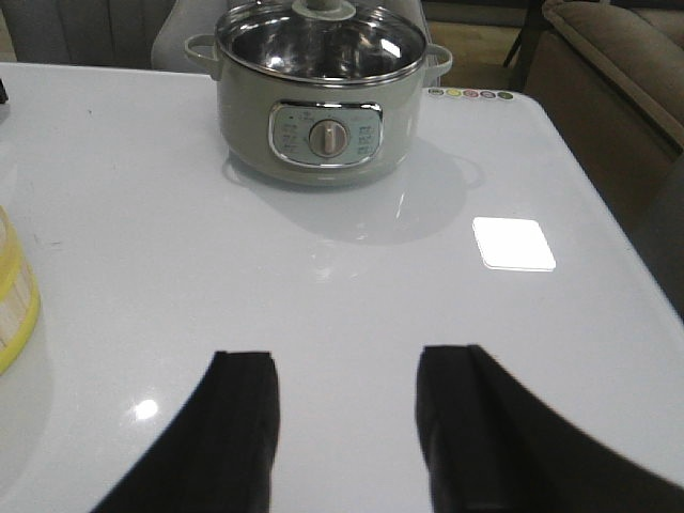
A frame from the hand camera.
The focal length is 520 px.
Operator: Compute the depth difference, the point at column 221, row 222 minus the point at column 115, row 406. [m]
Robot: roughly 0.167 meters
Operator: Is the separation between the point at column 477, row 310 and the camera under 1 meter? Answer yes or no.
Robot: yes
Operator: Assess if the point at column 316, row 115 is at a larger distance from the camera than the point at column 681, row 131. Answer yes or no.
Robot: no
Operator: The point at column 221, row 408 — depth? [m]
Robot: roughly 0.092 meters
